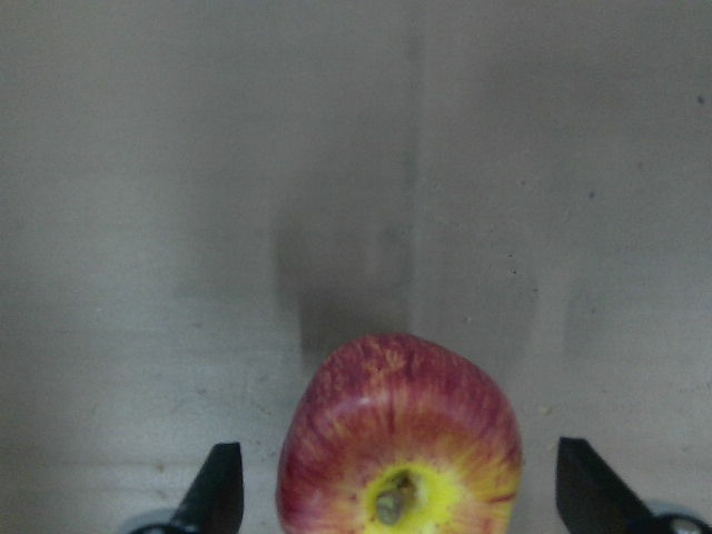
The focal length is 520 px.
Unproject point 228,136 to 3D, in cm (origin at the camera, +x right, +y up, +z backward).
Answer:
(-4.3, 4.4, -17.2)

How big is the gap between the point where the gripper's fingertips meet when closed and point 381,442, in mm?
42

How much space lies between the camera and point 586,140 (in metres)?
0.17

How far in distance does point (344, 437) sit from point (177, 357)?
8.5 cm

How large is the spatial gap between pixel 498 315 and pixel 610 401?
0.173 feet

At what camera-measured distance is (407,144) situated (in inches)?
6.84

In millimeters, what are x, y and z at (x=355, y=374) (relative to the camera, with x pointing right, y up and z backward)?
(-1, -27, -131)

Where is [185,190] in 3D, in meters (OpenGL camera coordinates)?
(-0.058, 0.026, -0.174)

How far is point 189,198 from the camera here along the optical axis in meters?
0.17

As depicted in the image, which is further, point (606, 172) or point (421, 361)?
point (606, 172)

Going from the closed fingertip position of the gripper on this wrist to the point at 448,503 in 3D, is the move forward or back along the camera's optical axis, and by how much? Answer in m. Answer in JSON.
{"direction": "back", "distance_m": 0.037}

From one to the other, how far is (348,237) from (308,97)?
4.8cm

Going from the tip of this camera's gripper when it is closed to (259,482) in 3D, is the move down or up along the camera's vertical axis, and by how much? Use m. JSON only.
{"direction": "down", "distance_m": 0.020}

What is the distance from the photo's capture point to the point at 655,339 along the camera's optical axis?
185 millimetres

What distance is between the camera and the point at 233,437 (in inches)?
7.32

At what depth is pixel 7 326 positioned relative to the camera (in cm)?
17.9

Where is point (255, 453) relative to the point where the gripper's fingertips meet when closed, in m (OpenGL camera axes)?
(-0.049, -0.009, -0.026)

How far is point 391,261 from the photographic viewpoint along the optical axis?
0.18 meters

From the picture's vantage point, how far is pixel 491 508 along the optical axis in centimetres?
12.4

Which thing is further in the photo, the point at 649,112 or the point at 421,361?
the point at 649,112

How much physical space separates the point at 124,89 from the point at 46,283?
0.07 m

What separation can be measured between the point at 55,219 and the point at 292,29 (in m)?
0.10

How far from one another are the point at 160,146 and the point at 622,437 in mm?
194

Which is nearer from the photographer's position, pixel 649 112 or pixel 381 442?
pixel 381 442

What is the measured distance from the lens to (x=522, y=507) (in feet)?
0.63
